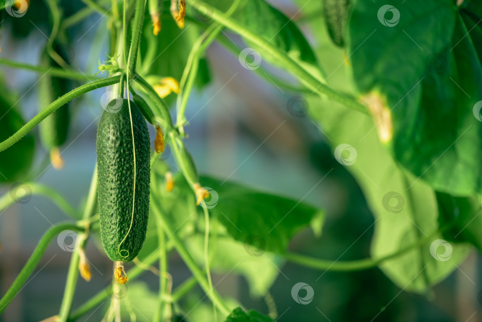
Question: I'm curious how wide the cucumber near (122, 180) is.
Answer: 30 millimeters

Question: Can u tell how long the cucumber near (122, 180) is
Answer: 93 millimeters

